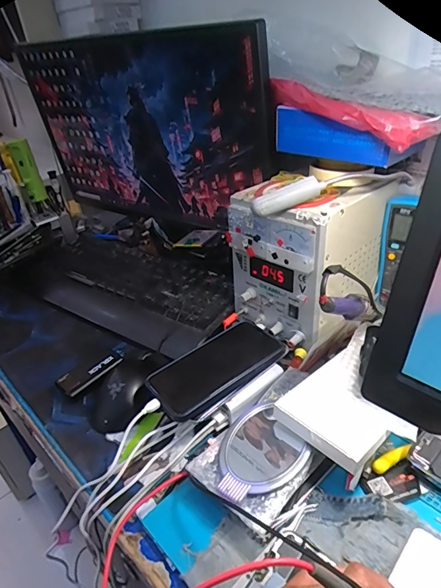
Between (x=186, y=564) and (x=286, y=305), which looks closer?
(x=186, y=564)

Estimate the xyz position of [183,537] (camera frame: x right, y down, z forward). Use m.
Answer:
(-0.035, 0.226, 0.380)

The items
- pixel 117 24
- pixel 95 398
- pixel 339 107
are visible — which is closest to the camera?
pixel 339 107

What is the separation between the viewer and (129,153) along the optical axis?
0.81m

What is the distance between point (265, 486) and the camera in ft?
1.22

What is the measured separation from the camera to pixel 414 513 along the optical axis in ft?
1.20

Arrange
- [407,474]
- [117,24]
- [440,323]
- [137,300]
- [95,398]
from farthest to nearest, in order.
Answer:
[117,24]
[137,300]
[95,398]
[407,474]
[440,323]

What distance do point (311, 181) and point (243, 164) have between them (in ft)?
0.67

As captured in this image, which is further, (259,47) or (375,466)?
(259,47)

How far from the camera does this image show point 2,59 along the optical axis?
1.03 meters

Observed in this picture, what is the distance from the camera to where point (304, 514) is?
0.38 meters

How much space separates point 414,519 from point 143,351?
36.4 centimetres

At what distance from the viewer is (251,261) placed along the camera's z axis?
21.65 inches

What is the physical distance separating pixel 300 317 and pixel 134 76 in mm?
501

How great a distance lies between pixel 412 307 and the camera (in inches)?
6.75

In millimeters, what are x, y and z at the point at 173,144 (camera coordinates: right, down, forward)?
(-82, -259, 703)

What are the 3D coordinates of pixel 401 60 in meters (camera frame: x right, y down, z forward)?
(0.236, -0.306, 0.526)

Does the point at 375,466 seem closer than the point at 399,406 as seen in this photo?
No

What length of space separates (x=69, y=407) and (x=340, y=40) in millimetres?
628

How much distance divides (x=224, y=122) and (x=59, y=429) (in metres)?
0.49

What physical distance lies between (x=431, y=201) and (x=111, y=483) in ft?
1.34

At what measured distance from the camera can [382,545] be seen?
0.35m

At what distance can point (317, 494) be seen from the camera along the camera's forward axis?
39.4cm
